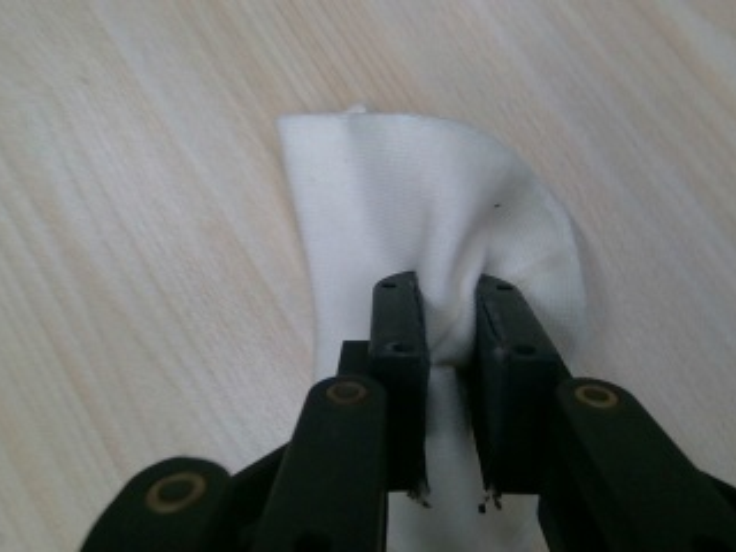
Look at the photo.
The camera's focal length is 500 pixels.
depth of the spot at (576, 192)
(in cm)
around 11.9 cm
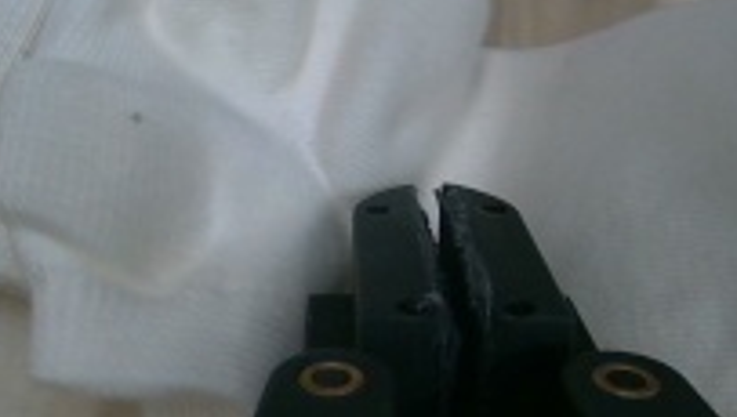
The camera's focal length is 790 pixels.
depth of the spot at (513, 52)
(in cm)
around 12.7 cm
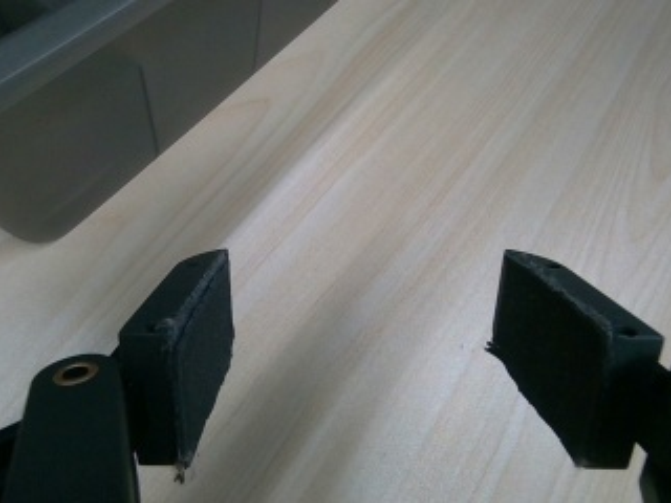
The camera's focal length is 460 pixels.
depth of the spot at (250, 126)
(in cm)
around 19.4 cm
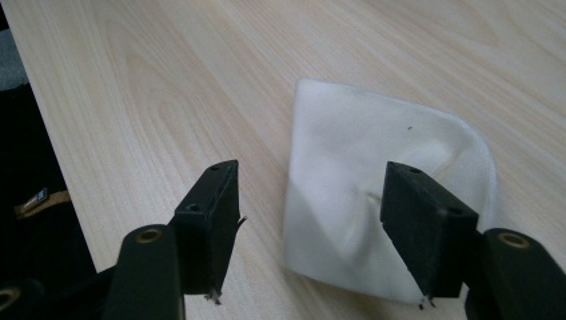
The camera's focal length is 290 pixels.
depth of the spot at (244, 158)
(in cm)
around 15.5 cm
